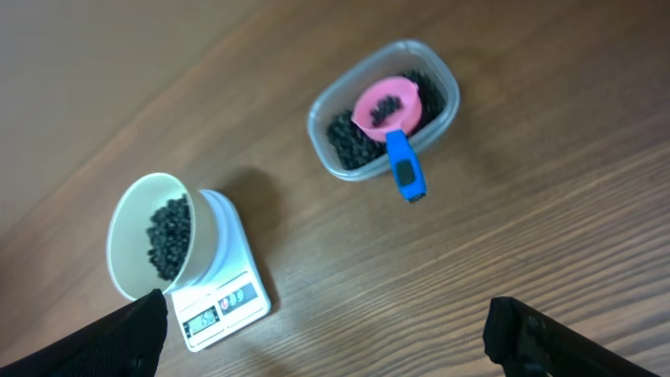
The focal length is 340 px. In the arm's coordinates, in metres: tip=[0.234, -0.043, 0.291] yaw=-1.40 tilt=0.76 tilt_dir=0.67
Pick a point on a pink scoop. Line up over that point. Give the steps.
Pink scoop: at (396, 87)
Where the gripper would land: (449, 277)
Offset right in the picture ≈ -0.039 m
Offset up in the picture ≈ 0.210 m
Picture right, in the arm's axes = (cos(yaw), sin(yaw)) = (cos(-1.40), sin(-1.40)) = (0.170, -0.985)
Picture up, in the arm's axes = (-sin(yaw), cos(yaw)) = (0.985, 0.170)
Move = offset right × picture right + offset up × picture up = -0.039 × (0.170, -0.985) + 0.210 × (0.985, 0.170) = (0.200, 0.074) m
New position = tip + move = (0.234, -0.043) + (0.200, 0.074) = (0.434, 0.031) m
Length of the move = √(0.200² + 0.074²) = 0.213 m
Already lined up (within 0.02 m)? 0.213 ≥ 0.02, so no
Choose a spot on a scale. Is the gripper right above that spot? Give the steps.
Scale: at (222, 304)
Where the gripper would land: (449, 277)
Offset right in the picture ≈ -0.300 m
Offset up in the picture ≈ -0.042 m
Picture right, in the arm's axes = (cos(yaw), sin(yaw)) = (cos(-1.40), sin(-1.40)) = (0.170, -0.985)
Picture up, in the arm's axes = (-sin(yaw), cos(yaw)) = (0.985, 0.170)
Move = offset right × picture right + offset up × picture up = -0.300 × (0.170, -0.985) + (-0.042) × (0.985, 0.170) = (-0.092, 0.288) m
New position = tip + move = (0.234, -0.043) + (-0.092, 0.288) = (0.142, 0.245) m
Length of the move = √((-0.092)² + 0.288²) = 0.302 m
Lined up (within 0.02 m)? 0.302 ≥ 0.02, so no
